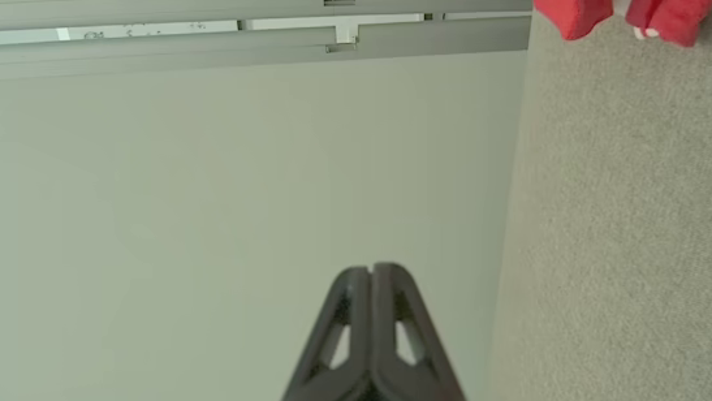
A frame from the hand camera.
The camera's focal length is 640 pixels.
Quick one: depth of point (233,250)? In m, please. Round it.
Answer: 0.87 m
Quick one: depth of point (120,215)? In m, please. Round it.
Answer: 0.83 m
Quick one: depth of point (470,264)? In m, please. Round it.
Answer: 0.91 m
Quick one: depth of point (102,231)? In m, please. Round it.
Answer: 0.84 m
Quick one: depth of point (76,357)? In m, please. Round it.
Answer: 0.95 m
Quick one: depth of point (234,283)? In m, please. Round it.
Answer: 0.90 m
